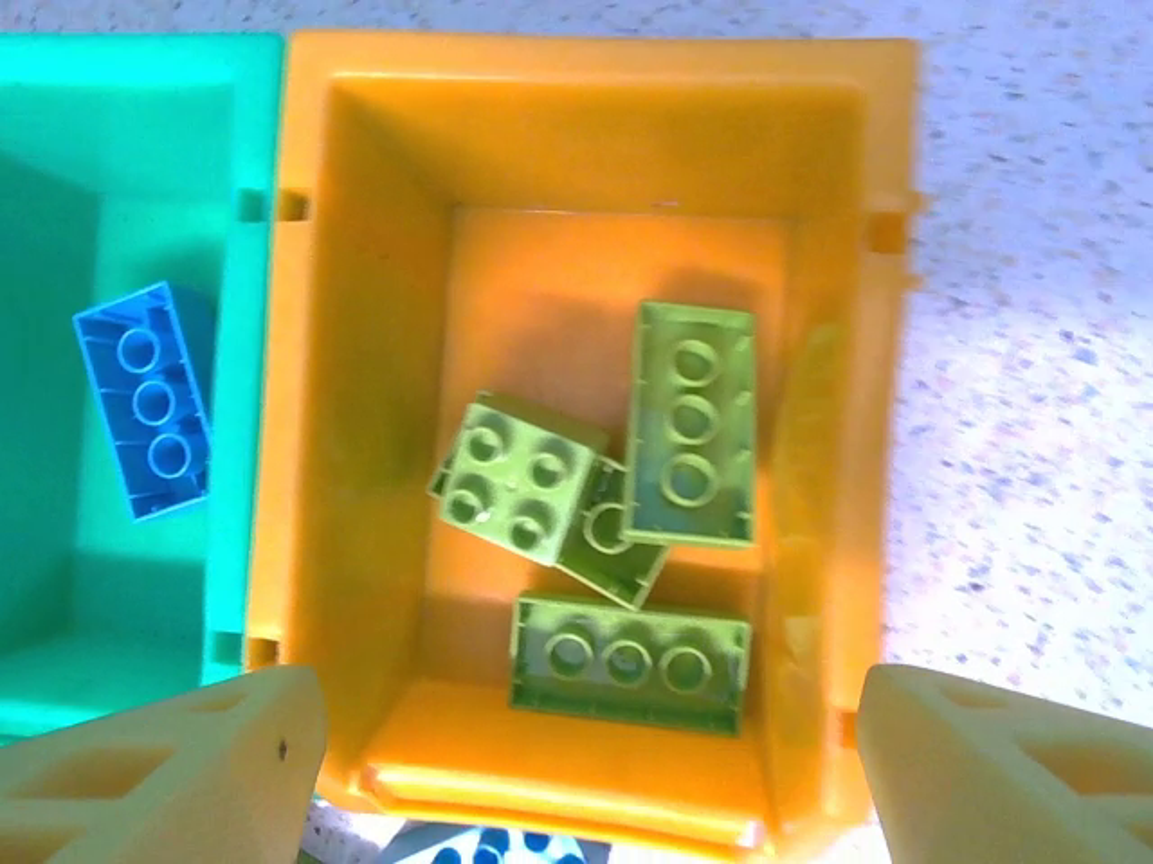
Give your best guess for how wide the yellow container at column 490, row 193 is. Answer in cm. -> Best guess: 11.7cm.
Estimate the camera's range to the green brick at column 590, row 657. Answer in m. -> 0.192m, roughly.
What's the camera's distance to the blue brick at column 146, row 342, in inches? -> It's about 8.2in away.
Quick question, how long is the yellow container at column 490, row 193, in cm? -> Around 17.2cm long.
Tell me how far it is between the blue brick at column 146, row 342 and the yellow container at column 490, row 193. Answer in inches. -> Close to 4.4in.
